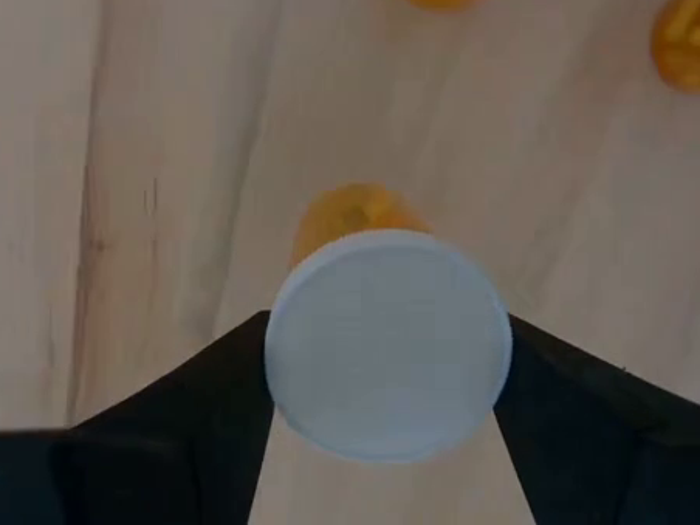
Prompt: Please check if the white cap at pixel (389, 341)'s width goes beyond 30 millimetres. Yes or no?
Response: Yes.

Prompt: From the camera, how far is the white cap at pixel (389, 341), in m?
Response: 0.087

